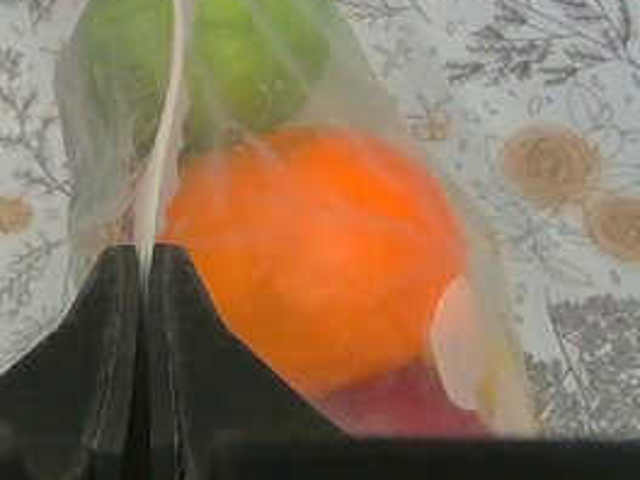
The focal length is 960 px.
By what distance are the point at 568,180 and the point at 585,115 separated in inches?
1.32

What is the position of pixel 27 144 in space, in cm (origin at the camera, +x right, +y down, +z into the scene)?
(-14.9, -4.8, 46.8)

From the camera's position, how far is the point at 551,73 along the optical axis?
0.45 meters

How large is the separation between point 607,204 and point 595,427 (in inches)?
3.68

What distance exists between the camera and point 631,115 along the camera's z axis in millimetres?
437

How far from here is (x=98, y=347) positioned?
9.9 centimetres

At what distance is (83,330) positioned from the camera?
103 mm

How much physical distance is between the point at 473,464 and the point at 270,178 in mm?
179

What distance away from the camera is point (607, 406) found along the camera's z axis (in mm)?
390

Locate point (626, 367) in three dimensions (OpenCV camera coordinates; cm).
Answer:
(11.5, 4.7, 39.5)

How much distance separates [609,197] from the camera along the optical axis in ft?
1.39

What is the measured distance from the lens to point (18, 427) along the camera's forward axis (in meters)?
0.08

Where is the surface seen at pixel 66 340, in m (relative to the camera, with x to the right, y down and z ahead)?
(-0.027, 0.011, 0.100)

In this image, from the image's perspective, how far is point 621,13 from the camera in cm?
45.8

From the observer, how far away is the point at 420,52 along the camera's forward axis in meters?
0.46
